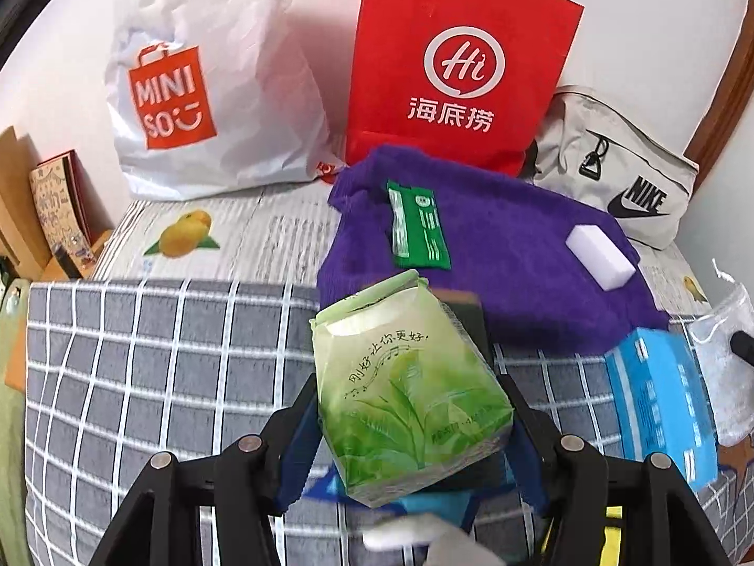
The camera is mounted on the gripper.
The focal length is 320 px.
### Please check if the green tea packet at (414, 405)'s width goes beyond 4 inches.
no

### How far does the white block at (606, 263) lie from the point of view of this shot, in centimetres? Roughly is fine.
Roughly 31 centimetres.

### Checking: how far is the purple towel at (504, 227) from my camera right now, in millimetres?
It's 347 millimetres away.

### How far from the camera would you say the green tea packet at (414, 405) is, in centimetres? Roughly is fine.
Looks like 9 centimetres.

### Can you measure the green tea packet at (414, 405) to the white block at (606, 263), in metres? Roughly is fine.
About 0.31 metres, straight-line.

